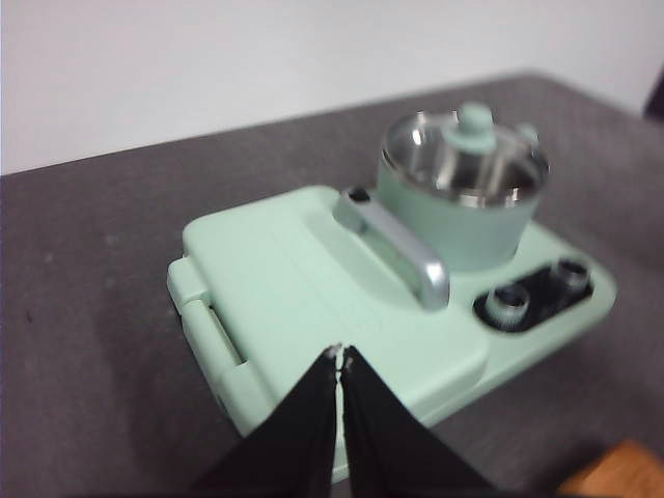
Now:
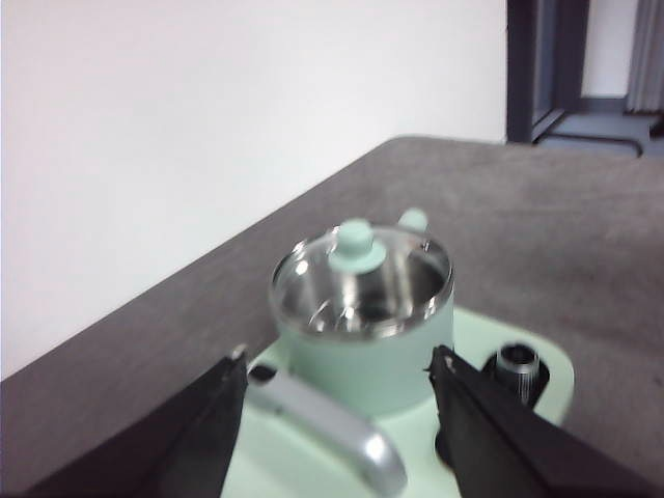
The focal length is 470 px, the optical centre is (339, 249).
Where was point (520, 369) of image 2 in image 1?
[569, 279]
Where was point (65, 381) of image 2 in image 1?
[184, 168]
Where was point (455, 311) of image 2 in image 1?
[530, 224]
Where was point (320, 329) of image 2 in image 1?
[419, 179]
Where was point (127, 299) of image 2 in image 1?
[245, 124]
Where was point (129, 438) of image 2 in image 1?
on the gripper
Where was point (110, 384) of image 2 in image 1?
[219, 182]
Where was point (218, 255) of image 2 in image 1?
[330, 117]
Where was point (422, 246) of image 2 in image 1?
[528, 153]
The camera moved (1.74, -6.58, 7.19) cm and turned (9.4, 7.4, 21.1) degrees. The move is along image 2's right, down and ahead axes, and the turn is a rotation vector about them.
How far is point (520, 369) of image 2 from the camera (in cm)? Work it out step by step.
In image 1: (569, 279)
Lens distortion: small
Corrected for the turn = (569, 279) rotated by (-9.4, -7.4, -21.1) degrees = (510, 281)
Parallax in y = 281 − 369 = -88 px
Pixels from centre = 281 − 249 = 32 px
Depth = (focal length × move down − pixels from centre × move ahead) / parallax = (470 × (-6.58) − 32 × 7.19) / (-88) = (-3092.6 − 230.08) / (-88) = -3322.68 / (-88) = 37.8 cm
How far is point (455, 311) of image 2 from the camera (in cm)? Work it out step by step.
In image 1: (530, 224)
Lens distortion: small
Corrected for the turn = (530, 224) rotated by (-9.4, -7.4, -21.1) degrees = (456, 246)
Parallax in y = 246 − 311 = -65 px
Pixels from centre = 246 − 249 = -3 px
Depth = (focal length × move down − pixels from centre × move ahead) / parallax = (470 × (-6.58) − (-3) × 7.19) / (-65) = (-3092.6 − (-21.57)) / (-65) = -3071.03 / (-65) = 47.2 cm
